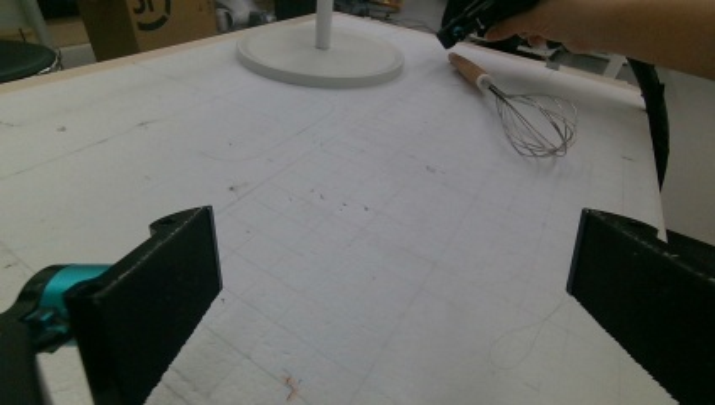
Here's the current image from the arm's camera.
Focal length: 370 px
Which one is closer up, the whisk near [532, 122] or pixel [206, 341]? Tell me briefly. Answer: The nearer to the camera, of the whisk near [532, 122] and pixel [206, 341], is pixel [206, 341].
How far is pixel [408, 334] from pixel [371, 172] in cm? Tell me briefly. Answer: The 3D distance between pixel [408, 334] and pixel [371, 172] comes to 13.4 centimeters.
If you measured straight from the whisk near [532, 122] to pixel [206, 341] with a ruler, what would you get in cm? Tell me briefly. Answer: The actual distance between the whisk near [532, 122] and pixel [206, 341] is close to 36.1 centimeters.
